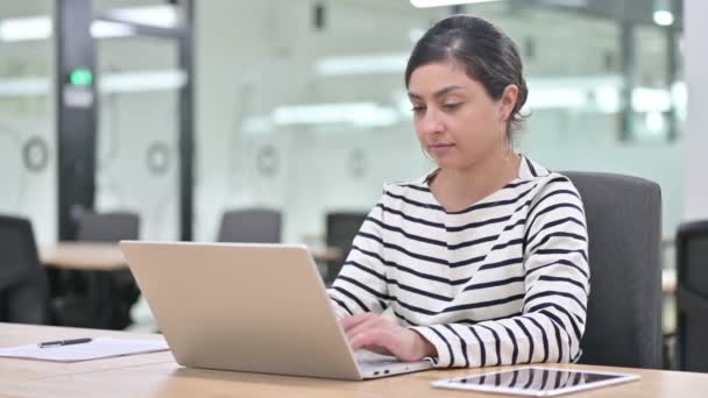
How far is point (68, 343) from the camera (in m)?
2.02
